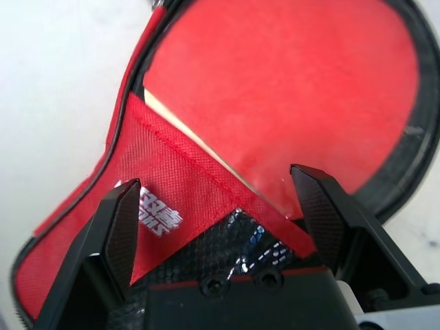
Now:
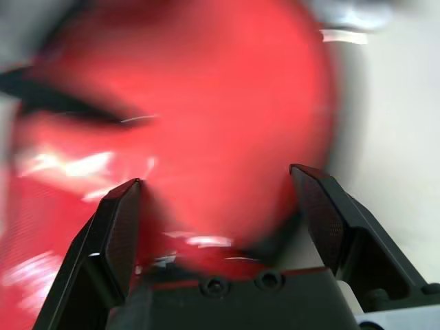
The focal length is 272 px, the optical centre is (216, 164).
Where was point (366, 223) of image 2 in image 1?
on the gripper
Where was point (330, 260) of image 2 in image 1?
on the gripper
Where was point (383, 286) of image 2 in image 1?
on the gripper
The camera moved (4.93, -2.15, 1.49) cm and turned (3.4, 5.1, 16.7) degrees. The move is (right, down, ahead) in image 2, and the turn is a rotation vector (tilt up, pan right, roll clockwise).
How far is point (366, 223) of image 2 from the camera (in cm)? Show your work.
In image 1: it moves with the camera, so can't triangulate
Depth: about 8.4 cm
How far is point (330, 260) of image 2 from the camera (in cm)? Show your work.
In image 1: it moves with the camera, so can't triangulate
Depth: about 9.6 cm
